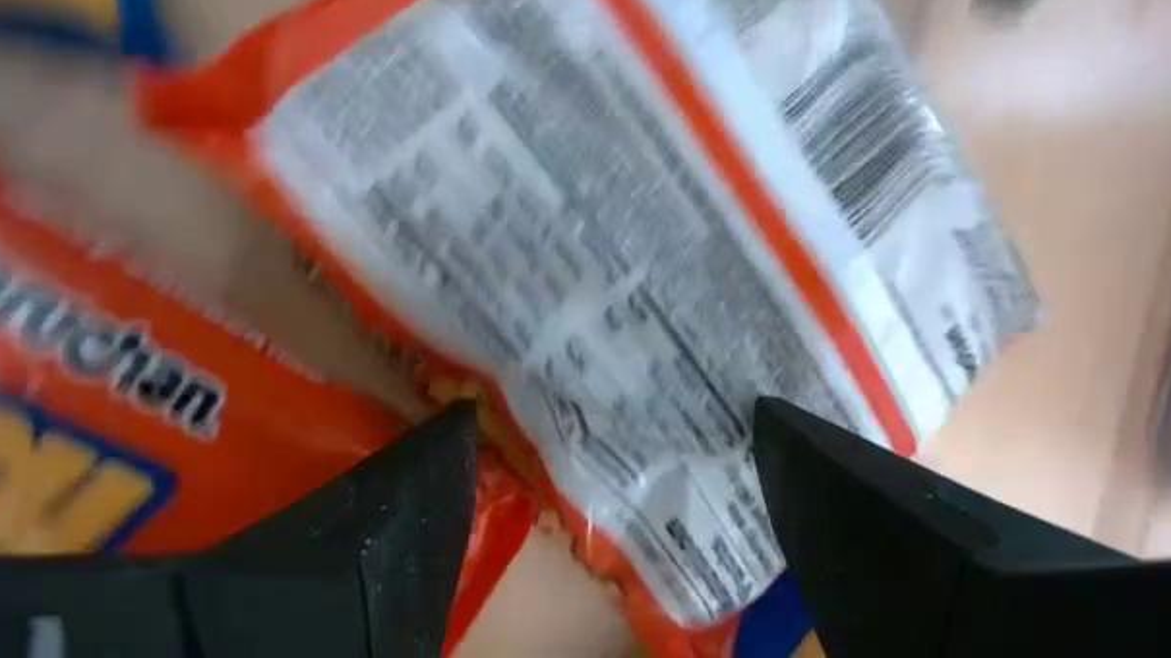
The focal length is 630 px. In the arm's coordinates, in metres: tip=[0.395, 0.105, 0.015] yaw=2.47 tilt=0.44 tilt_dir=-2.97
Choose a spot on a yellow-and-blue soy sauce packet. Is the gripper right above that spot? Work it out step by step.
Yellow-and-blue soy sauce packet: at (80, 2)
Spot straight below the gripper: (624, 419)
Gap right in the picture ≈ -0.086 m
Gap up in the picture ≈ 0.068 m
Picture right, in the arm's axes = (cos(yaw), sin(yaw)) = (cos(2.47), sin(2.47)) = (-0.783, 0.622)
Picture up, in the arm's axes = (-sin(yaw), cos(yaw)) = (-0.622, -0.783)
Move = gap right × picture right + gap up × picture up = -0.086 × (-0.783, 0.622) + 0.068 × (-0.622, -0.783) = (0.025, -0.107) m
Target = tip + move = (0.395, 0.105) + (0.025, -0.107) = (0.420, -0.002) m
Length of the move = √(0.025² + (-0.107)²) = 0.110 m
Lined up (within 0.02 m)? 0.110 ≥ 0.02, so no
